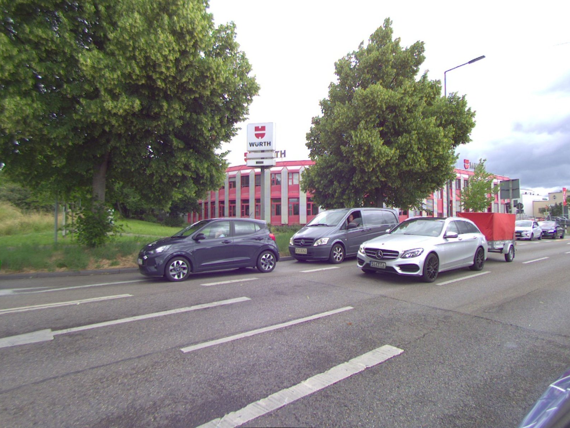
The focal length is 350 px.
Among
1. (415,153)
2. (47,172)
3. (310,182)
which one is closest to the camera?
(47,172)

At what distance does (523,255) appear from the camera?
13.8m

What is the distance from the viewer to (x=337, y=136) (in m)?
19.3

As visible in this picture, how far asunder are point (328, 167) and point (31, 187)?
13.3 metres

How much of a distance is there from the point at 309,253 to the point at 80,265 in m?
6.82

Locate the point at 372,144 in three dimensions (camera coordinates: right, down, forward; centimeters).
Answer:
(396, -303, 1603)

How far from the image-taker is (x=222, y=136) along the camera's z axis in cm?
1298

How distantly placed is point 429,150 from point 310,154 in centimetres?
650

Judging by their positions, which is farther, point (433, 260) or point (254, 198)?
point (254, 198)

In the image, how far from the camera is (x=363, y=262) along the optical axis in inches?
354

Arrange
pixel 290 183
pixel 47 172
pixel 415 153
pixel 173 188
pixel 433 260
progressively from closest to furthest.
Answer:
pixel 433 260 → pixel 47 172 → pixel 173 188 → pixel 415 153 → pixel 290 183

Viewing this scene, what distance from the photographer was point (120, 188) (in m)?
12.9

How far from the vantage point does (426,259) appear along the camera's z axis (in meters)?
7.90

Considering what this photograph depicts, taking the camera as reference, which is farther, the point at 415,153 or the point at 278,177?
the point at 278,177

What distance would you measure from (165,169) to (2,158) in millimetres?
4860

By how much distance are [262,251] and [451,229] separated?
16.7 feet

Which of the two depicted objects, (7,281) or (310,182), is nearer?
(7,281)

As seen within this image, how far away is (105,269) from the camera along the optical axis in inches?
395

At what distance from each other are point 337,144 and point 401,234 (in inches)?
444

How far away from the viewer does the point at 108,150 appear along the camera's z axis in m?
11.6

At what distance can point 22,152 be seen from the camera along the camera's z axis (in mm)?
11019

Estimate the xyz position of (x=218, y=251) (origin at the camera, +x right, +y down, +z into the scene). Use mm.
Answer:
(-1644, 903, 8792)

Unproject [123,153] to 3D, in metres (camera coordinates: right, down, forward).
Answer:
(-5.10, -1.84, 11.01)
